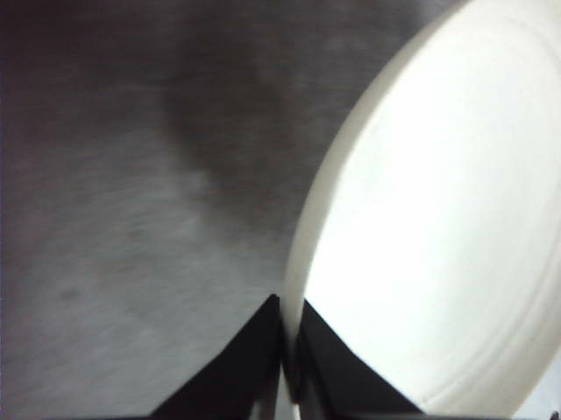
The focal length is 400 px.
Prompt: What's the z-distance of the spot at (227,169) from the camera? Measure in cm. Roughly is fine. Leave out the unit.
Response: 24

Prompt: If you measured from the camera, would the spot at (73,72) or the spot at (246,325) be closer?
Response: spot at (246,325)

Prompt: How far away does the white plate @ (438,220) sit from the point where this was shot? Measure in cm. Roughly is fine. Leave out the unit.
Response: 18

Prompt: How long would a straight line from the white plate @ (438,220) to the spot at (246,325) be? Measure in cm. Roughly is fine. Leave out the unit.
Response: 11

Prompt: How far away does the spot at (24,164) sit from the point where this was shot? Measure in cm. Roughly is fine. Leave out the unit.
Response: 19

